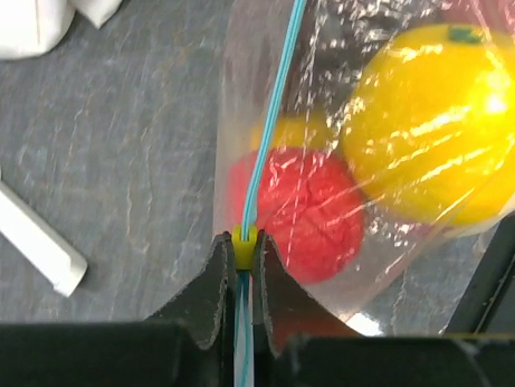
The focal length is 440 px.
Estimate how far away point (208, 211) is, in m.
0.37
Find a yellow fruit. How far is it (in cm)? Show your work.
Position in the image: (440, 130)
Edge pixels: (412, 220), (472, 26)
Apparent size = sqrt((472 - 412)^2 + (220 - 26)^2) = 203 px
Real size ≈ 7.3 cm
Depth = focal length * real size / apparent size = 440 * 7.3 / 203 = 15.8 cm
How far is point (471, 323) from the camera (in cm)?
30.0
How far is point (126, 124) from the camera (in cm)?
41.3
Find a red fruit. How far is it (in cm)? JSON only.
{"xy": [308, 235], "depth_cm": 18.4}
